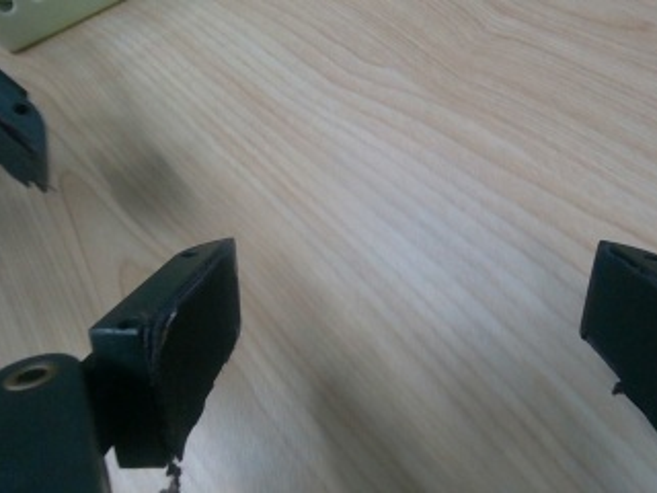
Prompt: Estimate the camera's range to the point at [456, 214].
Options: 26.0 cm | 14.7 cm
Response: 14.7 cm

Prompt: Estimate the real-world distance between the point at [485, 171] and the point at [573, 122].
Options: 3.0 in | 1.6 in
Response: 1.6 in

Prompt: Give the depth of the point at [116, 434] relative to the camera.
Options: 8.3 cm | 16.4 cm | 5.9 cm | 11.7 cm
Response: 5.9 cm

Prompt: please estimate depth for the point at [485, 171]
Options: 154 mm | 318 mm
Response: 154 mm

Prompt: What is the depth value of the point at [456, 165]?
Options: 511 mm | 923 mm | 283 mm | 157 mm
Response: 157 mm

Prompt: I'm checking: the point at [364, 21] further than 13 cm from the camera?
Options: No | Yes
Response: Yes

